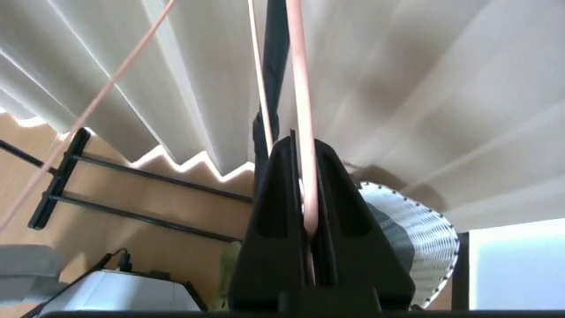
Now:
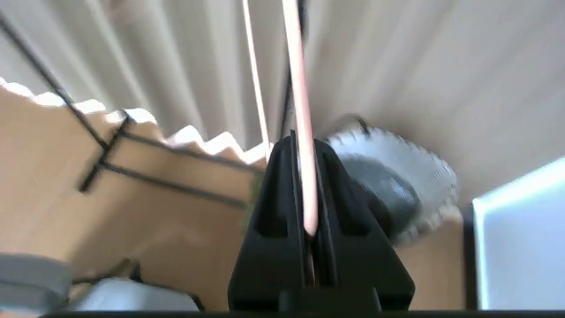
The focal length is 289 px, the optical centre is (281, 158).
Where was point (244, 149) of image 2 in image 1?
[221, 173]
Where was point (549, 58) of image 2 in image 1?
out of view
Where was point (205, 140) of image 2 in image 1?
[176, 161]
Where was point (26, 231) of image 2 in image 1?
out of view
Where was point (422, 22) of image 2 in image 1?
[439, 85]
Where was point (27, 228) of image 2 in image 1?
out of view
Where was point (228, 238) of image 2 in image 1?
[205, 276]
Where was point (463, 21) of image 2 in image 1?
[490, 88]
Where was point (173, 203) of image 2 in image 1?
[142, 238]
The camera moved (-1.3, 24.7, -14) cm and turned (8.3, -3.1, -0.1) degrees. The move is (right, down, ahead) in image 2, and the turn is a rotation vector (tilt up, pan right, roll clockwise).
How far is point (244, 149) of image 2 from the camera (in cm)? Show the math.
Same point in image 1: (221, 173)
Lens distortion: small
With the camera's turn undone = (221, 173) rotated by (-8.3, 3.1, 0.1) degrees = (236, 215)
Shift in y = 215 - 149 = 66 px
Pixels from centre = 215 - 158 = 57 px
Depth = (focal length × move down - pixels from centre × move ahead) / shift = (289 × 24.7 - 57 × (-14)) / 66 = (7138.3 - (-798)) / 66 = 7936.3 / 66 = 120.2 cm
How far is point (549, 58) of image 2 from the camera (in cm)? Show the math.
Same point in image 1: out of view, so can't triangulate
Estimated depth ≈ 65.6 cm
